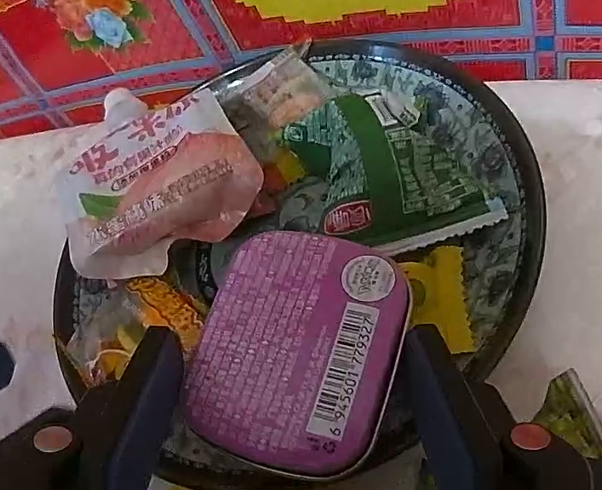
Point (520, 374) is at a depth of 13.4 centimeters.
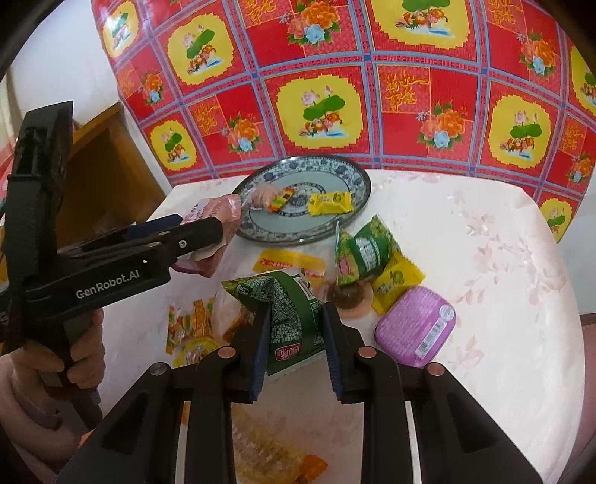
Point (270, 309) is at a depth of 11.2 centimeters.
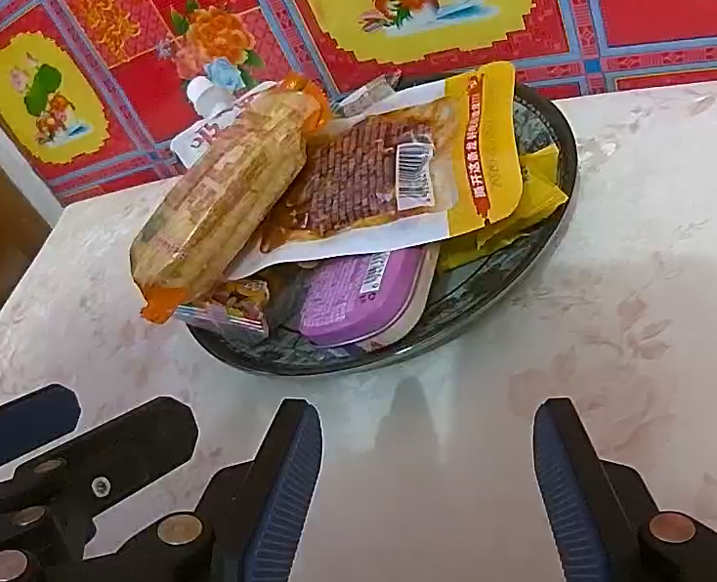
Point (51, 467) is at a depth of 11.9 centimeters.
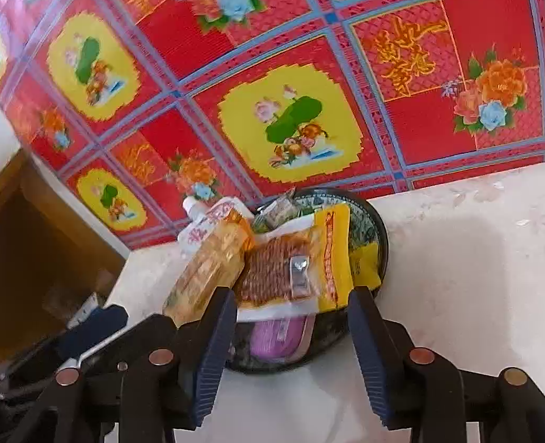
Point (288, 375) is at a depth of 20.3 centimeters.
